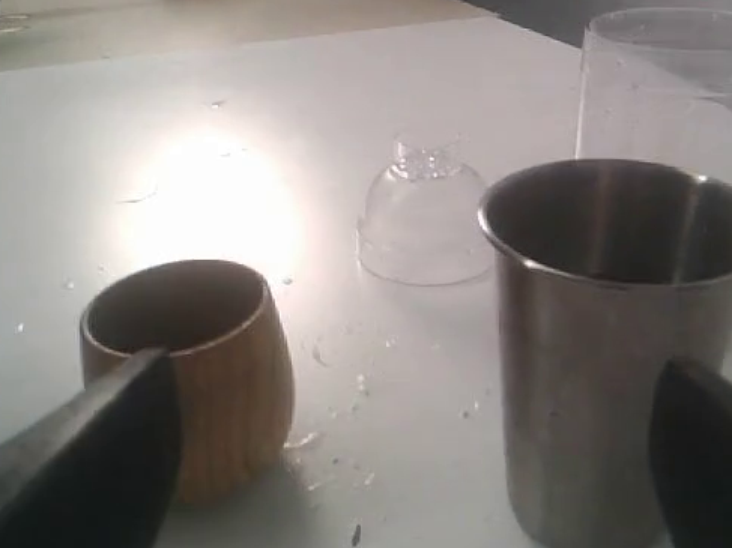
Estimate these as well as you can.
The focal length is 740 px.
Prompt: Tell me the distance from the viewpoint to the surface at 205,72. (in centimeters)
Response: 95.0 centimeters.

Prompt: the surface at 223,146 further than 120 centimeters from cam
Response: No.

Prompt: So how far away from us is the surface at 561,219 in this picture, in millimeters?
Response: 268 millimeters.

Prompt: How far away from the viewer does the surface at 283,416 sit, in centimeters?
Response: 30.3 centimeters.

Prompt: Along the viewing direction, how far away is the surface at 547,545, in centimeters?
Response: 26.9 centimeters.

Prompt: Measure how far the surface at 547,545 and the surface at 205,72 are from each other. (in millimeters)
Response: 815 millimeters.

